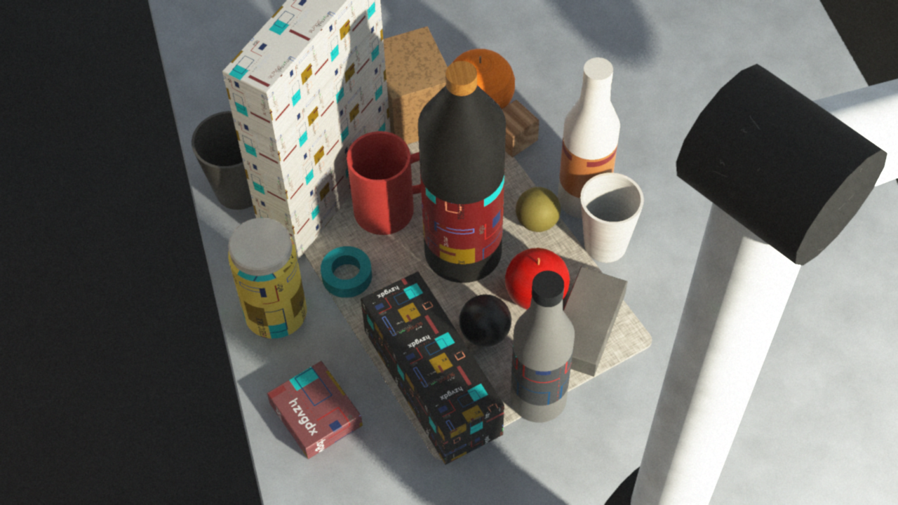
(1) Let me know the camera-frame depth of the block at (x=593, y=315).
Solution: About 5.0 feet.
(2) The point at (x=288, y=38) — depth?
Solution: About 4.6 feet.
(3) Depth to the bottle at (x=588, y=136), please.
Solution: About 4.9 feet.
